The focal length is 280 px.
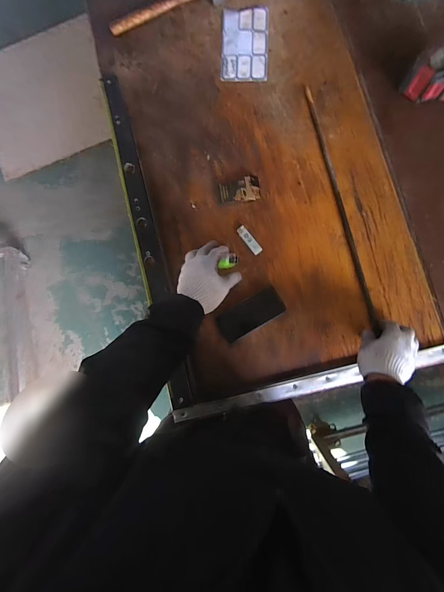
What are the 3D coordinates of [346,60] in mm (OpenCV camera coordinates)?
(319, -602, 715)

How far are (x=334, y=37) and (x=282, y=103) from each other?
226 mm

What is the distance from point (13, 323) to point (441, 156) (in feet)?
6.020

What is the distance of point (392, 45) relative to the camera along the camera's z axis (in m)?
0.700

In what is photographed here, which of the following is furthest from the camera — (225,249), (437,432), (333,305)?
(437,432)

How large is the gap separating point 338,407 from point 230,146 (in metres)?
1.235

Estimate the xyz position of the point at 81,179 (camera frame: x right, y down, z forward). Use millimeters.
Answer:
(-779, -644, 1554)

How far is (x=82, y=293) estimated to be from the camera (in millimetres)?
1476

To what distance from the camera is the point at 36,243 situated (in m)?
1.457

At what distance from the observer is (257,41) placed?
0.736 metres

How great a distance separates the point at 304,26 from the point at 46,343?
1615 millimetres

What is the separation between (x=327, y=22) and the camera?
0.733 metres

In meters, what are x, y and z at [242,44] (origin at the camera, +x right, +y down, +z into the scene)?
(0.054, -0.662, 0.736)

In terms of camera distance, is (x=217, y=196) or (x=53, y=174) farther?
(x=53, y=174)

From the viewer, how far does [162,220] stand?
69.4cm

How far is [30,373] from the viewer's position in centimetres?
139.5

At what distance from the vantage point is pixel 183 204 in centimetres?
70.4

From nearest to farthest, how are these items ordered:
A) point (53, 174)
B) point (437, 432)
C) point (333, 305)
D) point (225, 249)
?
point (225, 249)
point (333, 305)
point (437, 432)
point (53, 174)

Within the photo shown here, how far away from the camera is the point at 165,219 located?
0.695 metres

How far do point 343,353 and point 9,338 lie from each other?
159.7 cm

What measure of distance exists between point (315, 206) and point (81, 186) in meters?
1.385

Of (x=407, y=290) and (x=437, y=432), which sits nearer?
(x=407, y=290)
